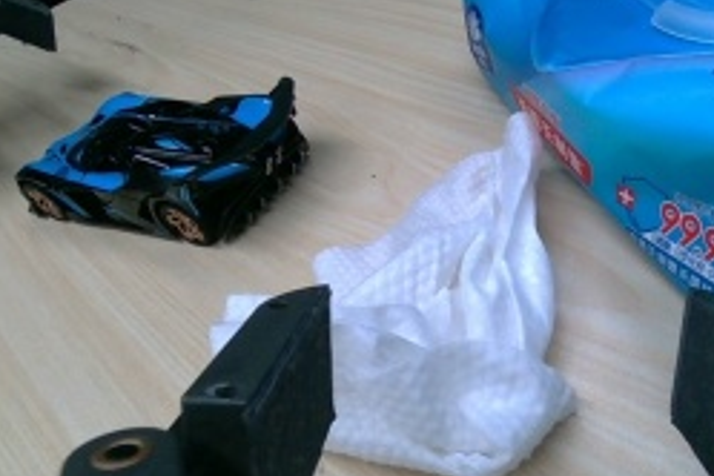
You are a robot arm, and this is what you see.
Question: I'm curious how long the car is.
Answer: 5.0 in.

